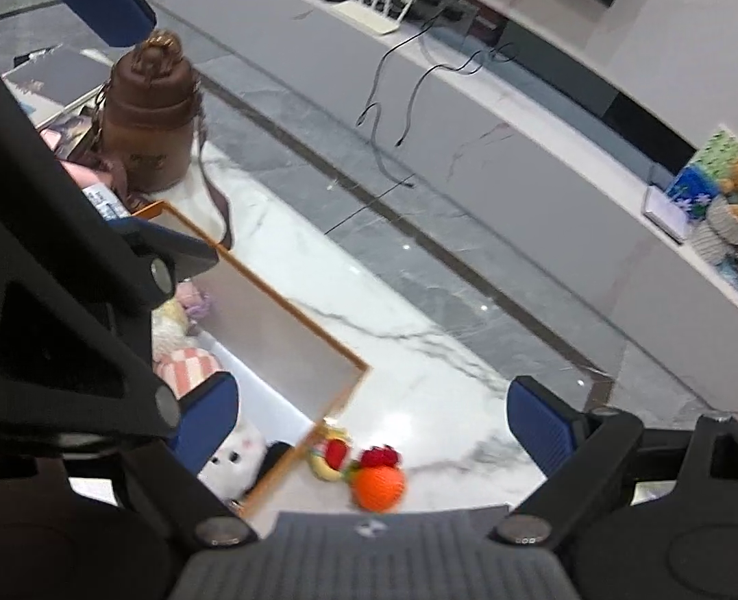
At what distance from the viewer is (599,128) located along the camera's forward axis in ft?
4.462

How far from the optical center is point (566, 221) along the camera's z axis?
1283 mm

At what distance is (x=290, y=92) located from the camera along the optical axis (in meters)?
1.549

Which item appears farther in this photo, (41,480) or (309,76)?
(309,76)

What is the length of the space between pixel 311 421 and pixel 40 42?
1.697 meters

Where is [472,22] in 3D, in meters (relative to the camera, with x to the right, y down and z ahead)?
(0.313, -0.830, 1.372)

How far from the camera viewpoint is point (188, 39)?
1581 mm

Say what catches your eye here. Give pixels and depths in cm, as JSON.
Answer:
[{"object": "marble table", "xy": [438, 348], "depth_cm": 55.6}, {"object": "strap", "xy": [225, 217], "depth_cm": 51.7}, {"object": "fruit toy", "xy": [378, 485], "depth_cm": 39.4}]

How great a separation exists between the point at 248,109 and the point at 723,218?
54.13 inches

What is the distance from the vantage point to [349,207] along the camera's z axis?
1.288 meters

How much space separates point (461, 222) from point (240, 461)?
116.1cm

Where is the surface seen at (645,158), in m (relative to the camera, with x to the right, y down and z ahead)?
(0.834, -0.412, 1.347)

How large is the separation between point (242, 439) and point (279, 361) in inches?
3.39

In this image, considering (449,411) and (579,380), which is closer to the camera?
(449,411)

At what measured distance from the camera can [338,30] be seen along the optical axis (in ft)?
4.417

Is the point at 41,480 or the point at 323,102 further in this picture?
the point at 323,102

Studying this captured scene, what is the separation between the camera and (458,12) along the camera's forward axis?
4.449 feet

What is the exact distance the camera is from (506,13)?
4.270 feet
